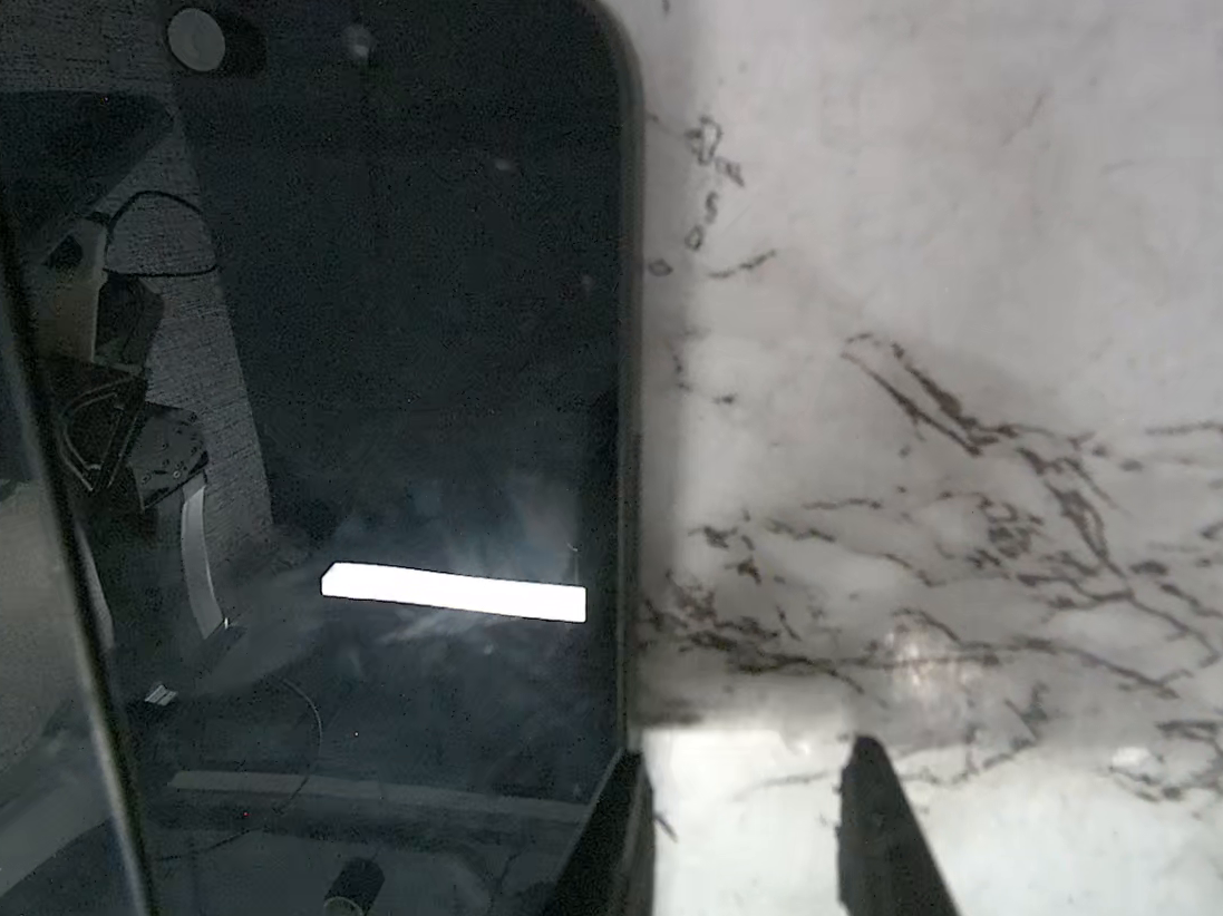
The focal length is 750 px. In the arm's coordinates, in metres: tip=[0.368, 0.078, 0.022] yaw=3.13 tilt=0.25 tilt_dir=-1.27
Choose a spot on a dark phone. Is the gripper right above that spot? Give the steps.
Dark phone: at (376, 425)
Going straight down, the gripper lands at: (720, 738)
Error right in the image: about -0.040 m
Error up in the image: about 0.045 m
Image right, in the arm's axes = (cos(yaw), sin(yaw)) = (cos(3.13), sin(3.13)) = (-1.000, 0.012)
Image up, in the arm's axes = (-sin(yaw), cos(yaw)) = (-0.012, -1.000)
Move = error right * image right + error up * image up = -0.040 * (-1.000, 0.012) + 0.045 * (-0.012, -1.000) = (0.039, -0.045) m
Goal = tip + move = (0.368, 0.078) + (0.039, -0.045) = (0.407, 0.033) m
Distance to move = sqrt(0.039^2 + (-0.045)^2) = 0.060 m
Lined up (within 0.02 m)? 0.060 >= 0.02, so no
